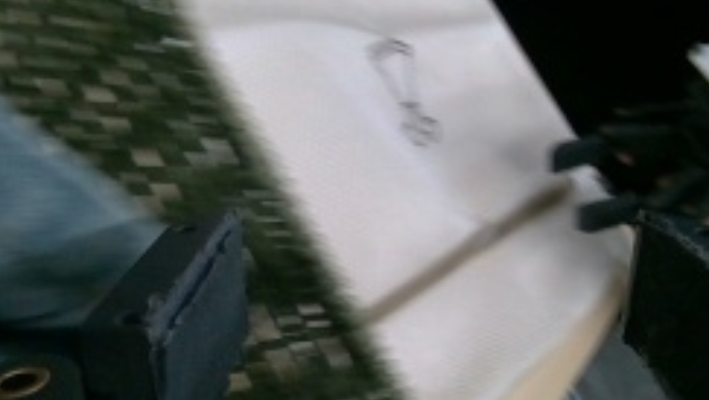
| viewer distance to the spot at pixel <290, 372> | 6.4 in |
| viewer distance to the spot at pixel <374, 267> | 13.1 in |
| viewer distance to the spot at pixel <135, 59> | 7.4 in |
